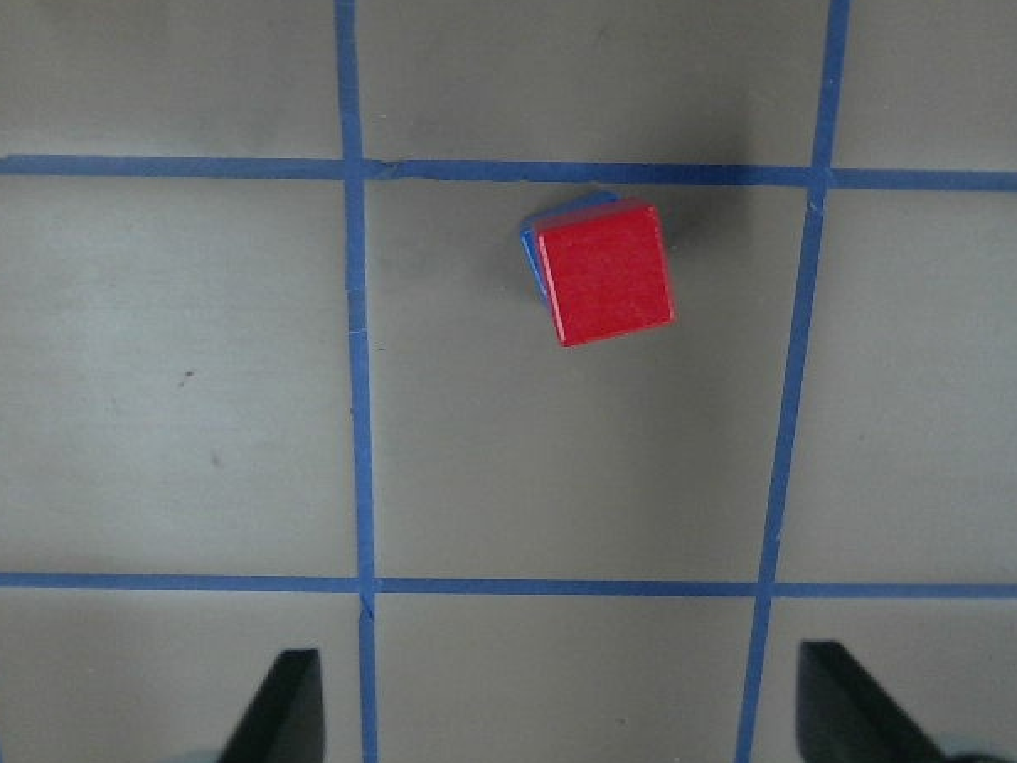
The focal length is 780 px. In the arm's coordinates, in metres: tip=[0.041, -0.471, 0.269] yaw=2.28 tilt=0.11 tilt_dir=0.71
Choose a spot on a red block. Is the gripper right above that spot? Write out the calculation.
Red block: pixel (600, 253)
Where the gripper would land: (518, 376)
Offset right in the picture ≈ 0.032 m
Offset up in the picture ≈ 0.071 m
Picture right, in the arm's axes = (cos(yaw), sin(yaw)) = (cos(2.28), sin(2.28)) = (-0.651, 0.759)
Picture up, in the arm's axes = (-sin(yaw), cos(yaw)) = (-0.759, -0.651)
Move = offset right × picture right + offset up × picture up = 0.032 × (-0.651, 0.759) + 0.071 × (-0.759, -0.651) = (-0.075, -0.022) m
Goal = tip + move = (0.041, -0.471) + (-0.075, -0.022) = (-0.034, -0.493) m
Distance to move = √((-0.075)² + (-0.022)²) = 0.078 m
Lined up (within 0.02 m)? 0.078 ≥ 0.02, so no
